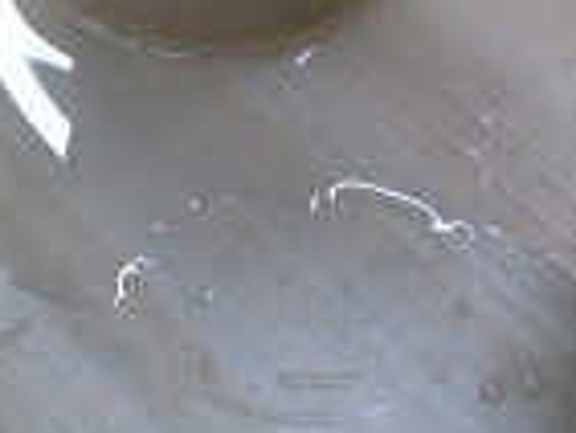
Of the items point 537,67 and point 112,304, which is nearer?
point 112,304

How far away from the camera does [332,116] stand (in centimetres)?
12.2

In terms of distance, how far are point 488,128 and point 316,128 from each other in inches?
0.91

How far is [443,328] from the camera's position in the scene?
0.109 metres

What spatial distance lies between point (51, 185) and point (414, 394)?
0.170 ft

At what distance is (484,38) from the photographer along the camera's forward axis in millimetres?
130

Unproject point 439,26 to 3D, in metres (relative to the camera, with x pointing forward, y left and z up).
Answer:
(0.130, -0.021, 0.028)

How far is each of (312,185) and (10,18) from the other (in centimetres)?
5.0

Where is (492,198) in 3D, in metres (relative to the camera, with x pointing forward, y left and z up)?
(0.118, -0.026, 0.002)

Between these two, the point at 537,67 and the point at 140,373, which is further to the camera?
the point at 537,67

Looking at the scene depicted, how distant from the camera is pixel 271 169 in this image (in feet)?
0.384

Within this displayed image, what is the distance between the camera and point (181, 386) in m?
0.103

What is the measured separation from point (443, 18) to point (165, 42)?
41 millimetres

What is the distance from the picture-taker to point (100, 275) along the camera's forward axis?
0.108 meters

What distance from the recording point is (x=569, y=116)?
0.125 metres

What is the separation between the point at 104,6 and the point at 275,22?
0.94 inches

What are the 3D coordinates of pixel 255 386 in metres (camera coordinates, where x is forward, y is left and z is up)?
(0.104, 0.004, -0.020)

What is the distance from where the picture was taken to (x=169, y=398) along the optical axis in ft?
0.335

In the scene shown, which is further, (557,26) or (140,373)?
(557,26)

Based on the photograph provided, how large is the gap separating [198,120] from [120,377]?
3.7 centimetres

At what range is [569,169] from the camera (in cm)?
12.1
